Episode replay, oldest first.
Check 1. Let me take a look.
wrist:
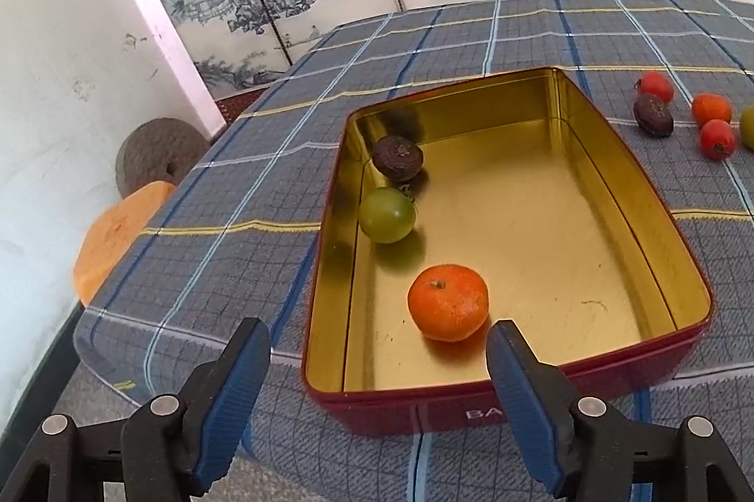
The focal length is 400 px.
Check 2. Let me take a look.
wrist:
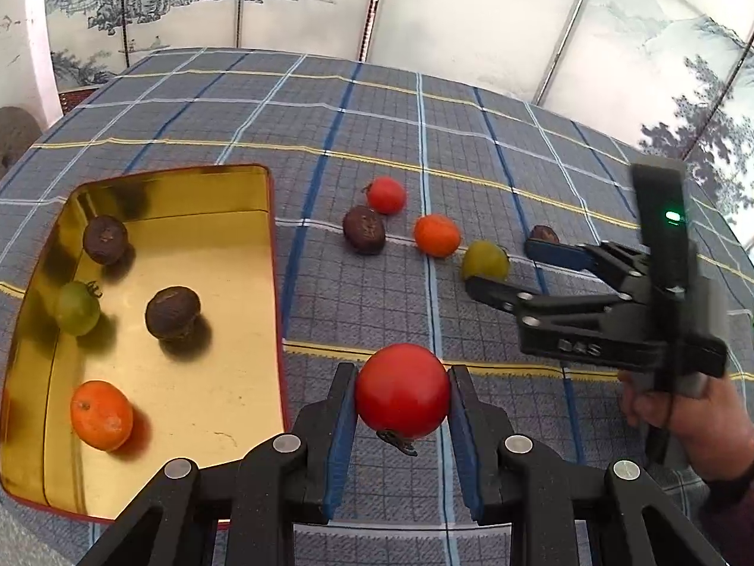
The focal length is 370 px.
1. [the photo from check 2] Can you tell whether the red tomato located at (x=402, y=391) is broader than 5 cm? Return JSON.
{"result": false}
